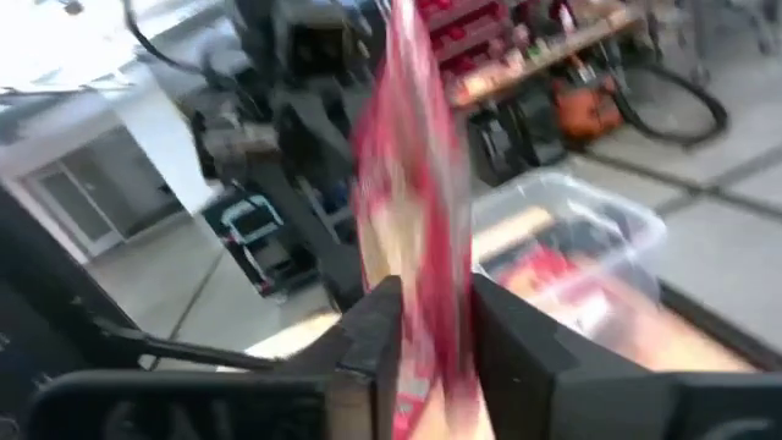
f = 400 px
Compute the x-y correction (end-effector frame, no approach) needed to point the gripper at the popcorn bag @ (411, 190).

0.2 inches left, 1.0 inches up

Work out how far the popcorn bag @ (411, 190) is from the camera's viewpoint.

4.2 inches

